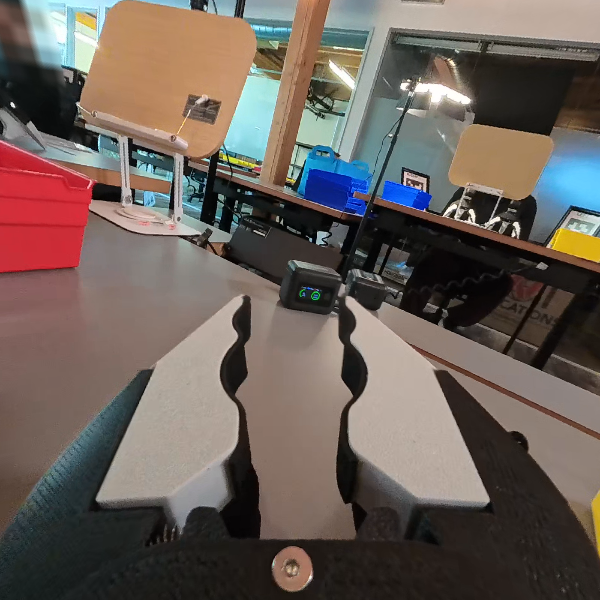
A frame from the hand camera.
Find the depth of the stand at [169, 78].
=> 654 mm
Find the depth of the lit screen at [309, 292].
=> 481 mm
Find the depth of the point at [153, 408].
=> 80 mm
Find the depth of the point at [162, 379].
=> 89 mm
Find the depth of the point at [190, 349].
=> 101 mm
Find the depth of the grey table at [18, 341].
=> 255 mm
